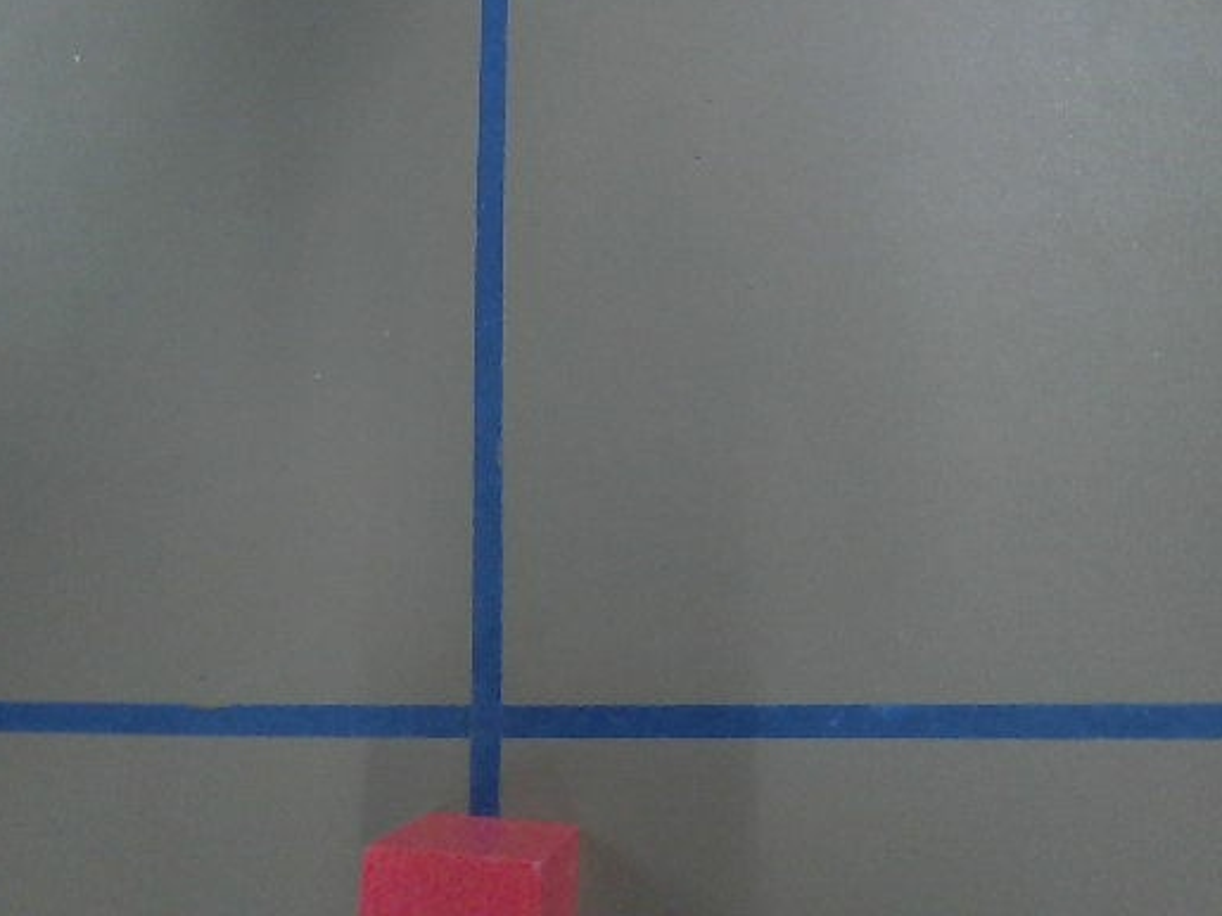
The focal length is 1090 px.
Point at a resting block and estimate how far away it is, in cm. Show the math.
Location: (447, 867)
Opposite edges: (364, 864), (577, 864)
Span in pixels = 577 - 364 = 213 px
Actual span ≈ 6.1 cm
Depth = focal length * actual span / span in pixels = 1090 * 6.1 / 213 = 31.2 cm
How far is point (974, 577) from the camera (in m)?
0.34
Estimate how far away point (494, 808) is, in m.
0.34
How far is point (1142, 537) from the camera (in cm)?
33.0
